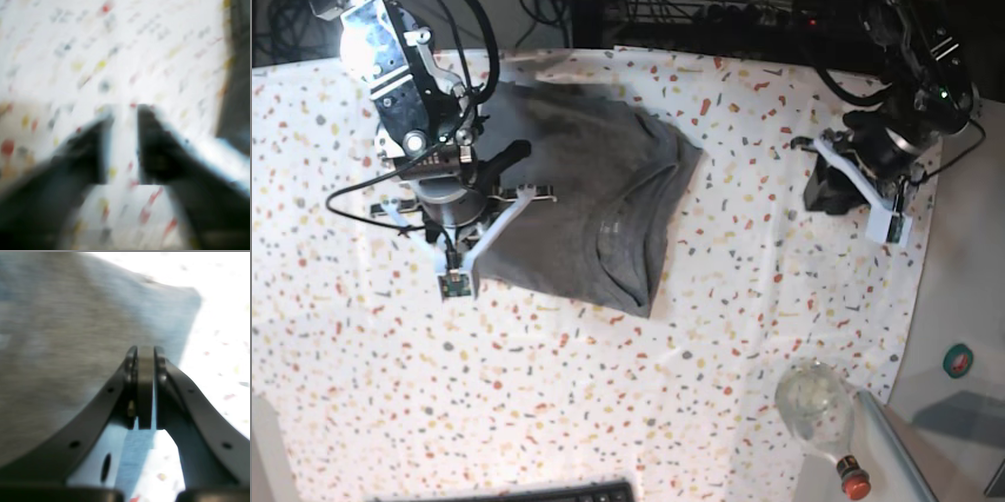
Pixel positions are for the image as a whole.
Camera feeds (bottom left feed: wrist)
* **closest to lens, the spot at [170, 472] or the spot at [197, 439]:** the spot at [197, 439]
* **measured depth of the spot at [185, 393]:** 7.9cm
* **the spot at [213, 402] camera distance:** 20.7cm
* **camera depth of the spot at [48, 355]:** 20.1cm
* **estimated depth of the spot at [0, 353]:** 19.5cm
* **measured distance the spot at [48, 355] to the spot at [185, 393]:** 16.0cm
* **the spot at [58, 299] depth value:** 20.3cm
